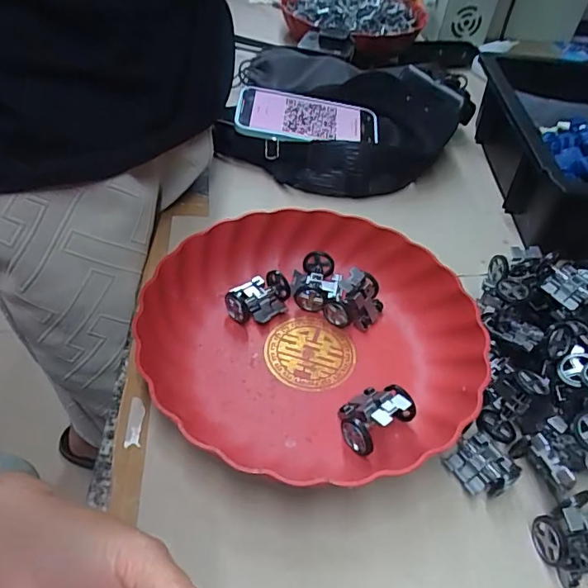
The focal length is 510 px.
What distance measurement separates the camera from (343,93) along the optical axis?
0.692m

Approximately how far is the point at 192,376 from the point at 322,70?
0.475 metres

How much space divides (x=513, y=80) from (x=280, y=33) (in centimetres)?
44.3

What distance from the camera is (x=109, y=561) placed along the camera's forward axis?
0.212 metres

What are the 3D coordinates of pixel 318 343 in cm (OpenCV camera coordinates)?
(2.0, 4.0, 40.8)

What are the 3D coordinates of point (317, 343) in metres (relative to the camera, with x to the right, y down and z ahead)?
(0.019, 0.040, 0.408)

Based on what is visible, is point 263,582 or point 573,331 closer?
point 263,582

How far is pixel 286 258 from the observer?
467 millimetres

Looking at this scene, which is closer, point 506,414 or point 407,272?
point 506,414

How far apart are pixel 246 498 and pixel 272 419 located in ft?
0.184

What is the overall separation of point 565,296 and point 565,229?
0.115 meters

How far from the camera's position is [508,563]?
0.307m

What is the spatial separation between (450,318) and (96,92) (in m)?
0.323

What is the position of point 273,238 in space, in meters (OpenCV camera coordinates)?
(-0.018, -0.050, 0.458)

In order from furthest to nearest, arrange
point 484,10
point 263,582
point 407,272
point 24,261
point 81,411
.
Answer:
point 484,10, point 81,411, point 407,272, point 24,261, point 263,582

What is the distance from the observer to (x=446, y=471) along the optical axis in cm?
34.1

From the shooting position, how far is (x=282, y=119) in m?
0.603

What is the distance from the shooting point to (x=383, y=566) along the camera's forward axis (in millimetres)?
300

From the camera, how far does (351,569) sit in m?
0.299

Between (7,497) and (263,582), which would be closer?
(7,497)

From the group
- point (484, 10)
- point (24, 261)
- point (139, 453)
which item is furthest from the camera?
point (484, 10)

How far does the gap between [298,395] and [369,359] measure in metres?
0.068

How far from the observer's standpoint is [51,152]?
35.8cm
